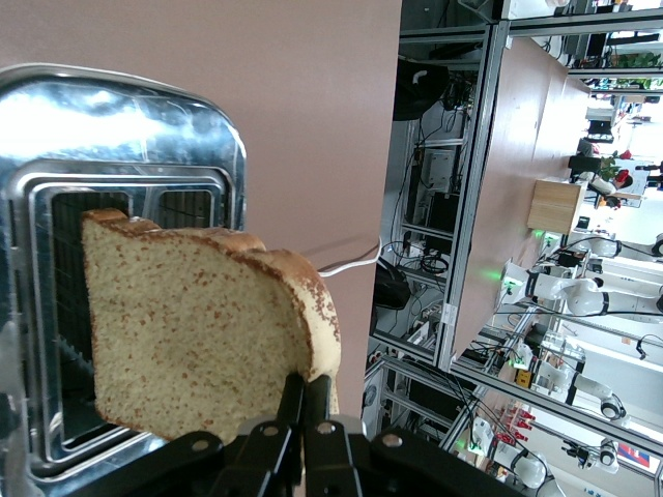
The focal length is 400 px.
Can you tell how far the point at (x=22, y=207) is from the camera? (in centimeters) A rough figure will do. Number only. 17
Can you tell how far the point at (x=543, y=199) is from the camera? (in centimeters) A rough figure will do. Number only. 208
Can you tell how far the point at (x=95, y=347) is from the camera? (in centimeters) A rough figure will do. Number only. 20
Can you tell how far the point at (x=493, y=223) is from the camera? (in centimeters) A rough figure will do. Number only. 154
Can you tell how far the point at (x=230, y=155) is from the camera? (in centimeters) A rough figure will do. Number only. 25
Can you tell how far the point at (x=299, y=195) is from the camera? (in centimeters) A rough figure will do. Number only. 59
